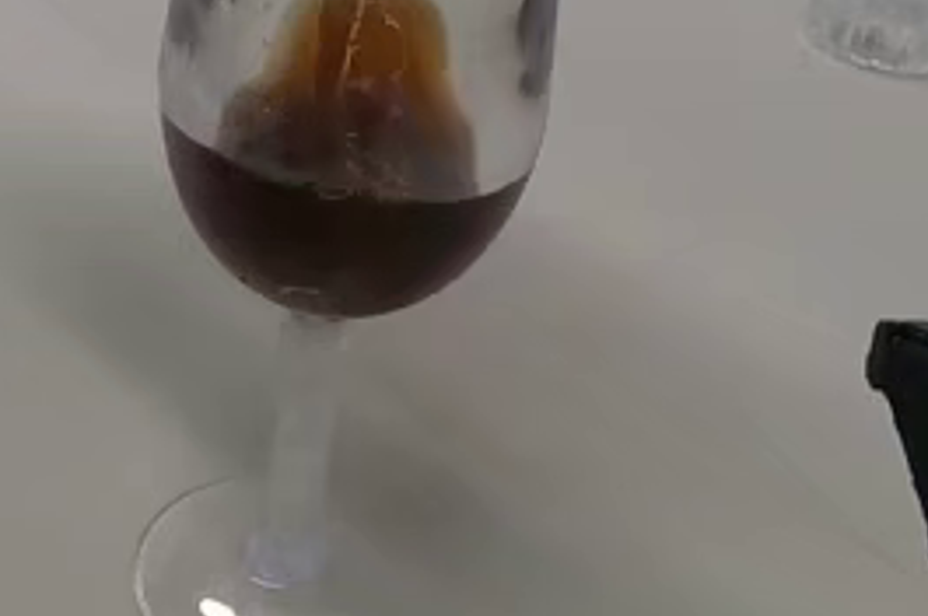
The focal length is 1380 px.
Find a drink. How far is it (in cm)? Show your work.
Pixel: (327, 246)
Endpoints: (188, 211), (479, 257)
Apparent size = √((479 - 188)² + (257 - 211)²) = 295 px
Real size ≈ 5.6 cm
Depth = focal length × real size / apparent size = 1380 × 5.6 / 295 = 26.2 cm
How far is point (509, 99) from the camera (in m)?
0.251
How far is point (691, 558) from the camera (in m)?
0.339
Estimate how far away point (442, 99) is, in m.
0.240
